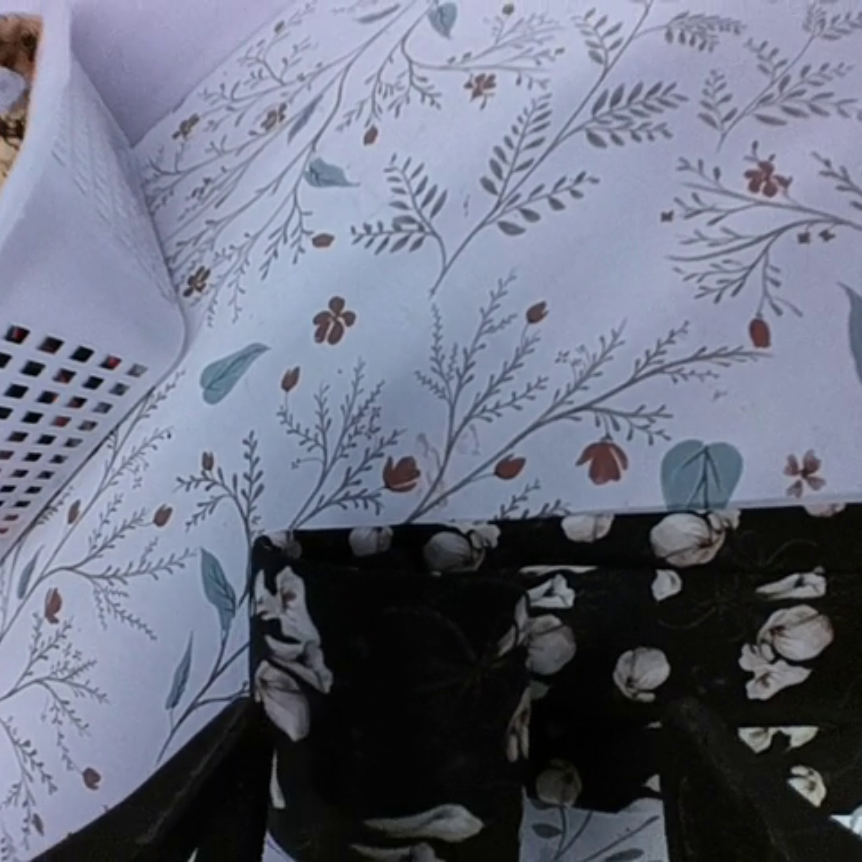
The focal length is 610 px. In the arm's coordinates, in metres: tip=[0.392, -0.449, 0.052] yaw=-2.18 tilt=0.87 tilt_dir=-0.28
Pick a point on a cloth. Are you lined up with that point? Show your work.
Cloth: pixel (861, 638)
Where the gripper would land, going straight down: (465, 732)
Offset right in the picture ~ 0.074 m
Offset up in the picture ~ 0.010 m
Picture right, in the arm's axes = (cos(yaw), sin(yaw)) = (cos(-2.18), sin(-2.18)) = (-0.572, -0.820)
Picture up, in the arm's axes = (-sin(yaw), cos(yaw)) = (0.820, -0.572)
Move = offset right * picture right + offset up * picture up = 0.074 * (-0.572, -0.820) + 0.010 * (0.820, -0.572) = (-0.034, -0.066) m
Goal = tip + move = (0.392, -0.449) + (-0.034, -0.066) = (0.358, -0.515) m
Distance to move = sqrt((-0.034)**2 + (-0.066)**2) = 0.074 m
Lined up (within 0.02 m)? 0.074 >= 0.02, so no
